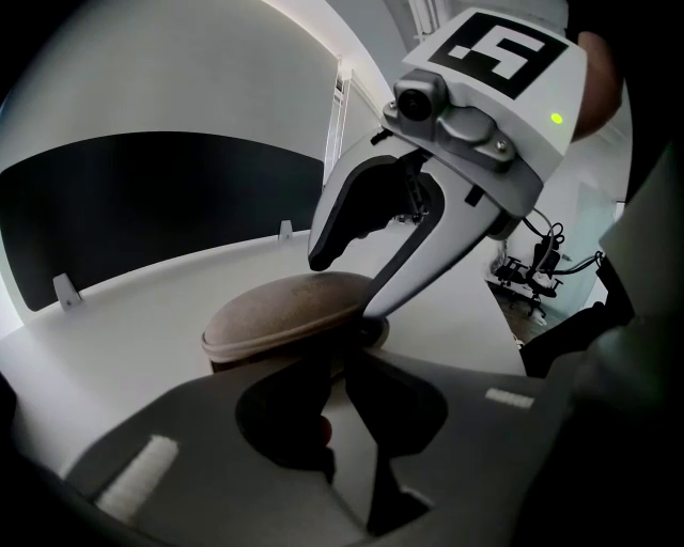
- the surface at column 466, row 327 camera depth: 8 inches
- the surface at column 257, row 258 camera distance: 13 inches
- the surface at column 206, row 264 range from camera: 11 inches
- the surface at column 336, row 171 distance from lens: 5 inches
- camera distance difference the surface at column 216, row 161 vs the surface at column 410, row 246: 5 inches
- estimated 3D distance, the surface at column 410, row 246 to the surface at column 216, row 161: 15 inches
